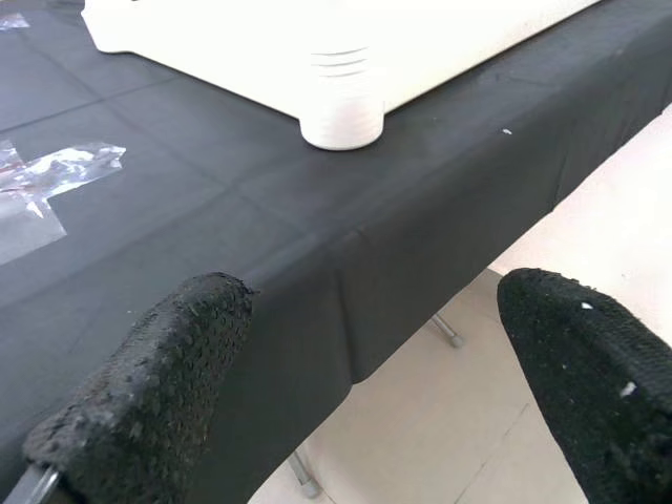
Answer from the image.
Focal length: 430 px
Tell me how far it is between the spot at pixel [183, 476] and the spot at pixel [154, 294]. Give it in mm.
About 135 mm.

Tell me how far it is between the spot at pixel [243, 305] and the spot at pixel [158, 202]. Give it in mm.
About 174 mm.

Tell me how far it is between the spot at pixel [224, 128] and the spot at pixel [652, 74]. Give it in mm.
About 376 mm.

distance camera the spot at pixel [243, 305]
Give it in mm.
About 97 mm.

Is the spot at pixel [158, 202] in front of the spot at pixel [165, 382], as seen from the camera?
Nope.

